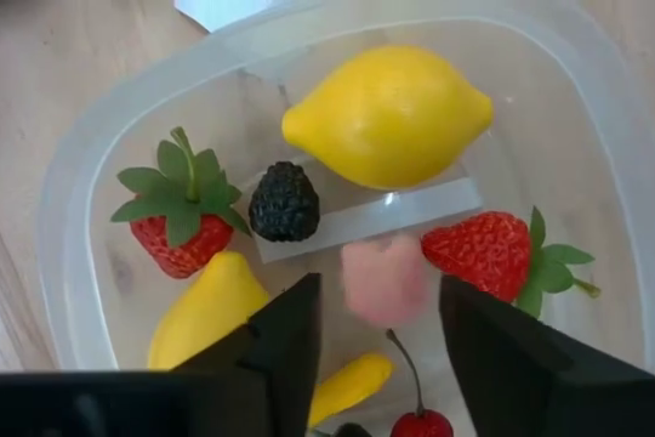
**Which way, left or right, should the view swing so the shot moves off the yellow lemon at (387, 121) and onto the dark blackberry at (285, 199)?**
left

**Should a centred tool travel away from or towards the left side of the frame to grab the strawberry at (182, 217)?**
towards

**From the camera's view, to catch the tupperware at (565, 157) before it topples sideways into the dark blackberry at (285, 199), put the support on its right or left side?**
left

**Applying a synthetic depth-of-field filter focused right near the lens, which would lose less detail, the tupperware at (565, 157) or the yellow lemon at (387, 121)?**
the yellow lemon

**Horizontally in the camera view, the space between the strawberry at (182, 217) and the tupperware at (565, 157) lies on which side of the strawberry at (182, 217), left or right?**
right

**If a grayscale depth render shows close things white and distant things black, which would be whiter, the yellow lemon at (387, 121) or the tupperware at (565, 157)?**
the yellow lemon

